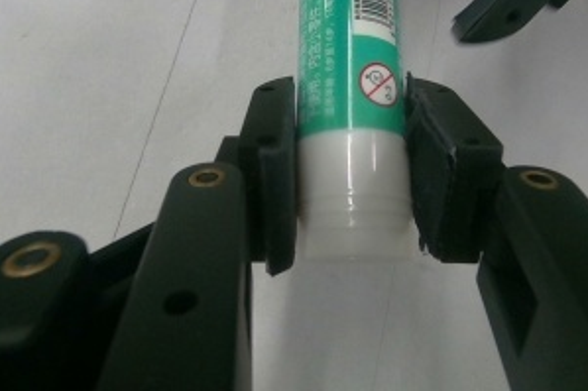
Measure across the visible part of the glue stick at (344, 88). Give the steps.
Real size ~ 2.2 cm
Endpoints: (300, 90), (402, 86)
Size in pixels = sqrt((402 - 300)**2 + (90 - 86)**2) = 102 px
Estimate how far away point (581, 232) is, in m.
0.06
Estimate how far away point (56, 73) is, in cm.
15.0
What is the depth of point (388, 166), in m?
0.09
